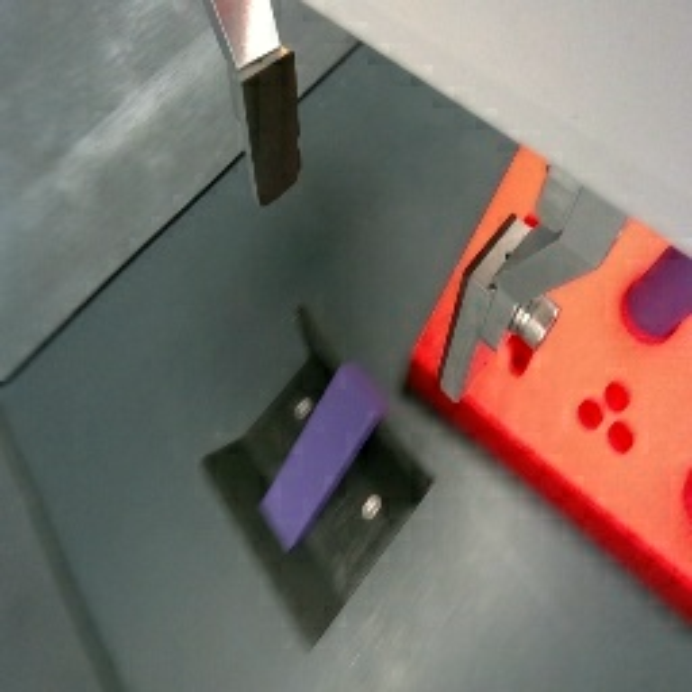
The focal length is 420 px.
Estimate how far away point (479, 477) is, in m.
0.314
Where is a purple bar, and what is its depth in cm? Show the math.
Position in the image: (352, 406)
Edge pixels: (296, 442), (341, 472)
Span in the image = √((341 - 296)² + (472 - 442)²) = 54 px
Actual span ≈ 3.4 cm
Distance from the camera = focal length · actual span / span in the image = 420 · 3.4 / 54 = 26.4 cm
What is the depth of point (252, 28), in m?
0.131
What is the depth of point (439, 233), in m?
0.374
